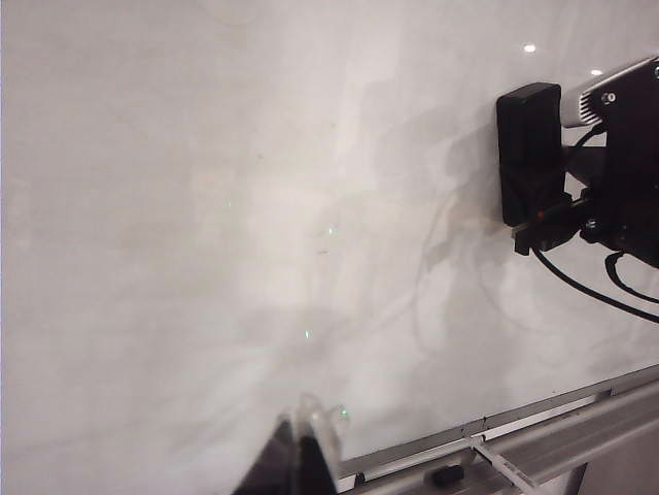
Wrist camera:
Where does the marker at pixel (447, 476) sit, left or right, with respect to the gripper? right
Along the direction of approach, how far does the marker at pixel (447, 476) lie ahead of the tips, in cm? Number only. 18.3
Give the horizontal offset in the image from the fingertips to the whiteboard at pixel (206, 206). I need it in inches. 2.7 to the left
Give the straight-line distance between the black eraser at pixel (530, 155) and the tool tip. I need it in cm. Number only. 28.4
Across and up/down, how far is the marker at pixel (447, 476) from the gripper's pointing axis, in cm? 12.8 to the right and 26.4 down
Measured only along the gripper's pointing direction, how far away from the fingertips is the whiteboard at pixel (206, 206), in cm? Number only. 11.3
